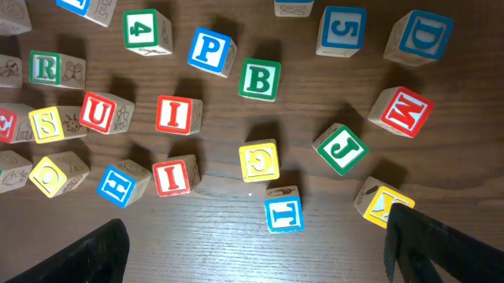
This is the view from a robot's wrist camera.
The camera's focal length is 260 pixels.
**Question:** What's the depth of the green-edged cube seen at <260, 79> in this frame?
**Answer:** about 20.2 centimeters

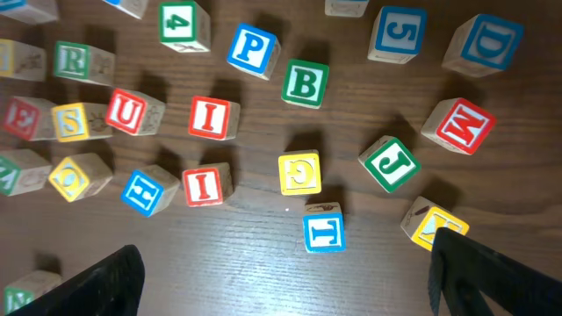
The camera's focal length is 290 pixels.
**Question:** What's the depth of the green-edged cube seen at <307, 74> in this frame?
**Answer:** about 20.5 centimeters

